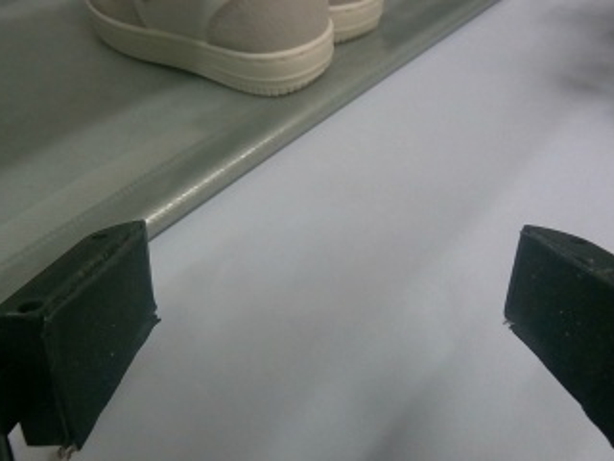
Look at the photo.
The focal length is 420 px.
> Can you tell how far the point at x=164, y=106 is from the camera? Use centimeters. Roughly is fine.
21 cm
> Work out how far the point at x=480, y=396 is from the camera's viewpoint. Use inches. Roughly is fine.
5 in
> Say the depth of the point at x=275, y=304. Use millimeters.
139 mm
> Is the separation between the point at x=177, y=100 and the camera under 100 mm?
No
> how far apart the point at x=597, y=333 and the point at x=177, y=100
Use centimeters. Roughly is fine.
20 cm
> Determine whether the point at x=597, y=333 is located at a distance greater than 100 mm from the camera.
No
